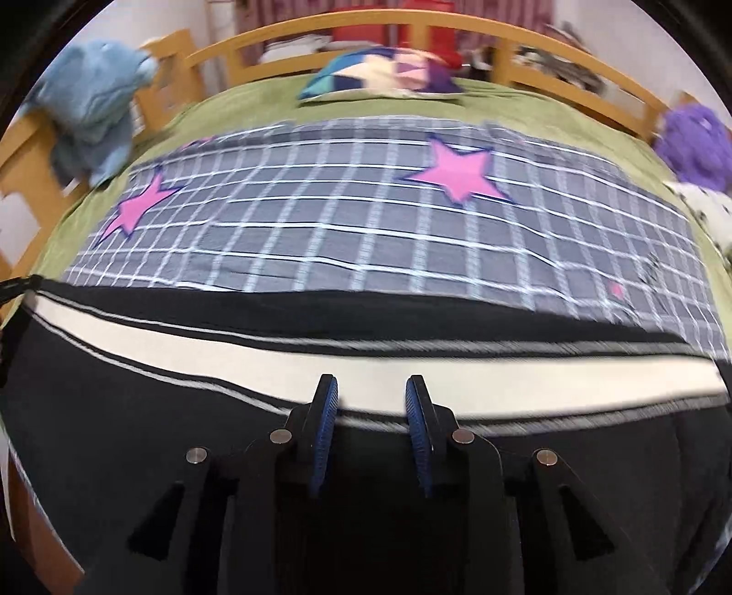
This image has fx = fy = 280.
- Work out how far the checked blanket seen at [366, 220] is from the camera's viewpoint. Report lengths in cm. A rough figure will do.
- ~24 cm
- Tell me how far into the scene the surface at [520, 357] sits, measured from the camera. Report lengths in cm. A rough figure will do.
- ~14 cm
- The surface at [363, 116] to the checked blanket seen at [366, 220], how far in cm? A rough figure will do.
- ~34 cm
